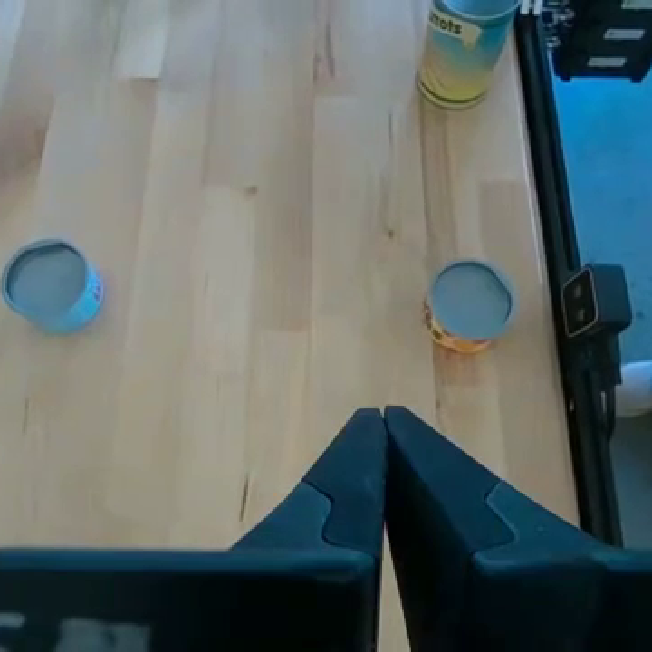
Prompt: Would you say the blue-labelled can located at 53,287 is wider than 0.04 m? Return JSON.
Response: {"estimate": true}

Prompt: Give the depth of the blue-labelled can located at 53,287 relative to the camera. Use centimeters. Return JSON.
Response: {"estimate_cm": 43.7}

